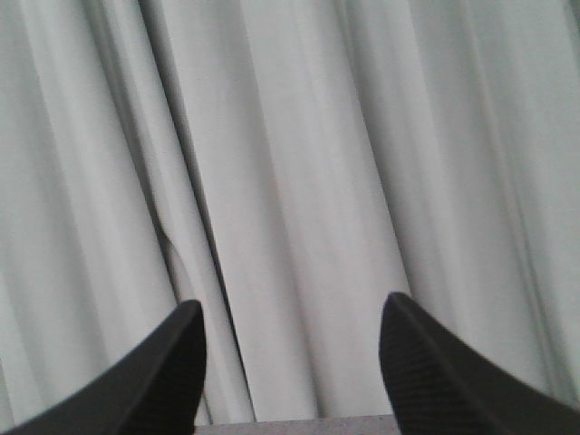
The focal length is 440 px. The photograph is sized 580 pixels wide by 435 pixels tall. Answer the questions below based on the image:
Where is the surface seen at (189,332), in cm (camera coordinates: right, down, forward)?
(-2.2, 2.7, 9.6)

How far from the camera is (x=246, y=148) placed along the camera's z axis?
0.622 metres

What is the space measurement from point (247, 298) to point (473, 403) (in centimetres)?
58.5

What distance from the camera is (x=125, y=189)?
67.1 centimetres

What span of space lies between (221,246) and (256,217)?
0.221ft

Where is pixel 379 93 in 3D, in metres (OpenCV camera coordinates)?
(0.113, -0.150, 0.582)

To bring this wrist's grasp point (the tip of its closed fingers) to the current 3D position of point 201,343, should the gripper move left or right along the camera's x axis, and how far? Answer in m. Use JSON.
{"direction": "left", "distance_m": 0.023}

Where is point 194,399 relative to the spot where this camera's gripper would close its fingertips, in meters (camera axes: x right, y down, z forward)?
(-0.023, 0.011, -0.017)

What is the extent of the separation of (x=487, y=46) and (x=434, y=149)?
0.135 meters

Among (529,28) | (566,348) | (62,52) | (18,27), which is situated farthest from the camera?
(18,27)

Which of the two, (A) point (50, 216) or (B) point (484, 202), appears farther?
(A) point (50, 216)

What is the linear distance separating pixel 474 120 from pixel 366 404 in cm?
41.4

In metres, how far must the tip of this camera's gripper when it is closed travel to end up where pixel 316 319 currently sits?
0.555

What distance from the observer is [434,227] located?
580 millimetres

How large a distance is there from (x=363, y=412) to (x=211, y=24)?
0.578 meters

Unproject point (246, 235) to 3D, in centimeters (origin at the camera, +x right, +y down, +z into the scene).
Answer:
(-6.6, 3.8, 62.7)

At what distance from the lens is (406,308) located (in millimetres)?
102

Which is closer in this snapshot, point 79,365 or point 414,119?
point 414,119

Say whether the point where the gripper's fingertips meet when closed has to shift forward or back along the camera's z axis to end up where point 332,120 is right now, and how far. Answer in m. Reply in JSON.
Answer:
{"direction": "forward", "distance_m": 0.451}

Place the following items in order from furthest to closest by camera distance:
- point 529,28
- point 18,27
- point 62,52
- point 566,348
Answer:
point 18,27, point 62,52, point 566,348, point 529,28

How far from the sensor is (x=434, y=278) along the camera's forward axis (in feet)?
1.955

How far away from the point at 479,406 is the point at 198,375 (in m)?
0.063

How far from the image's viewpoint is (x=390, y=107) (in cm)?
57.8

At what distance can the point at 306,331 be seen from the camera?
662mm

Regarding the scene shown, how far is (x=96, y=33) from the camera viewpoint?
67.4 cm

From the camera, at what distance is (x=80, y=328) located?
0.732 m

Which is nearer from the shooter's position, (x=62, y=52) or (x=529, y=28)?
(x=529, y=28)
